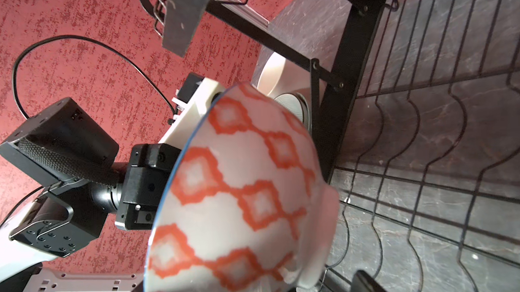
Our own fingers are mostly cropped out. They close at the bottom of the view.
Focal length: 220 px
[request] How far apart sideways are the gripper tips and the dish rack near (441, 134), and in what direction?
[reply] right: 180 mm
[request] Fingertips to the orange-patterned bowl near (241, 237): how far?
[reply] 35 mm
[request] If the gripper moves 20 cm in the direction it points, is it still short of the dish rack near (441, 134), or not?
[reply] nope
